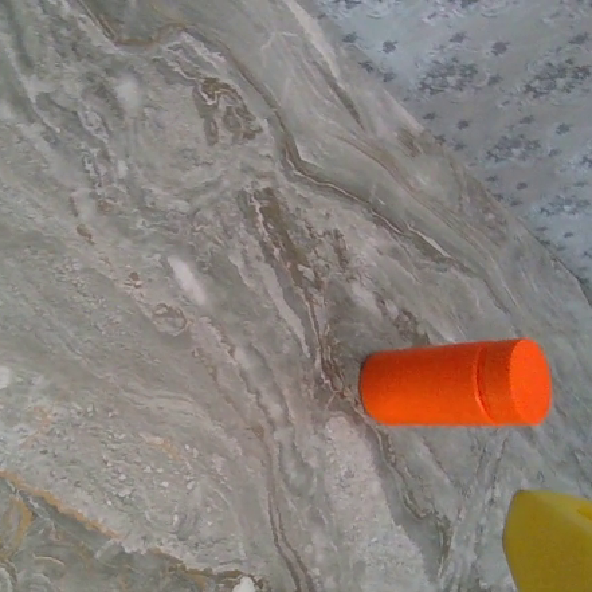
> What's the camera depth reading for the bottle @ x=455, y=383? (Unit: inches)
12.5 in
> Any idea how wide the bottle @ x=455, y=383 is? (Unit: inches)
2.0 in
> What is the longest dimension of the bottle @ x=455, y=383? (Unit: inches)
4.7 in
